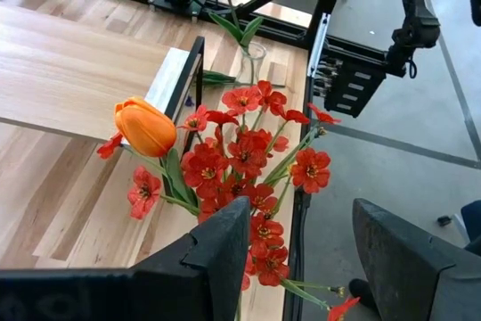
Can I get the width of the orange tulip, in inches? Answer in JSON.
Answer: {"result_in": 1.1}
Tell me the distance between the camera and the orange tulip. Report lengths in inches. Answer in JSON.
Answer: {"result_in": 7.6}
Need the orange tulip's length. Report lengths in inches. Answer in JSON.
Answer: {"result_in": 1.7}
